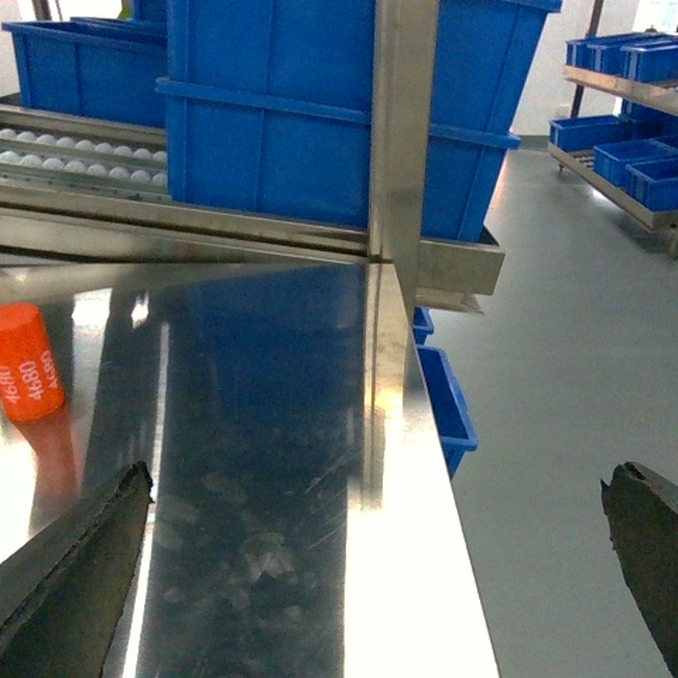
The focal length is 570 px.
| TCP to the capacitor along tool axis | 282 mm |
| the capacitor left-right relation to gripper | left |
